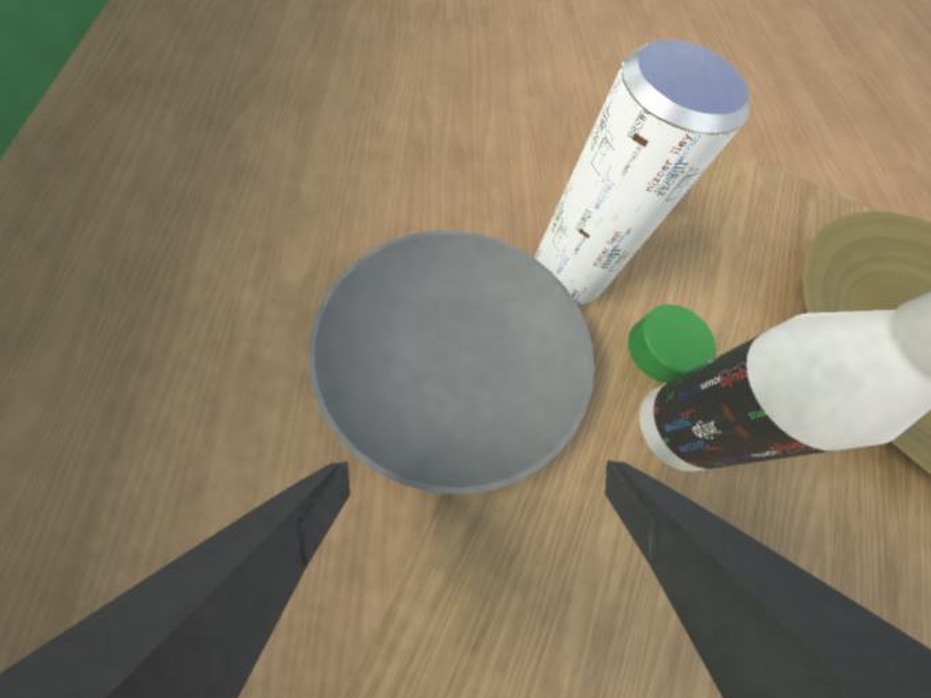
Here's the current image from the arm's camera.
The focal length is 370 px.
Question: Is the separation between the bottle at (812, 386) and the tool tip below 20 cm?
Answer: Yep.

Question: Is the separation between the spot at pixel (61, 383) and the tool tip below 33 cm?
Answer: Yep.

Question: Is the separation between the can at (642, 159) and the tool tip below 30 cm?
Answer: Yep.

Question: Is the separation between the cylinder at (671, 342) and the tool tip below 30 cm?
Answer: Yep.

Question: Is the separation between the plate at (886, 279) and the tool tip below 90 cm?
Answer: Yep.

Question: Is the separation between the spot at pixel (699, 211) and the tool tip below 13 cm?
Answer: Nope.

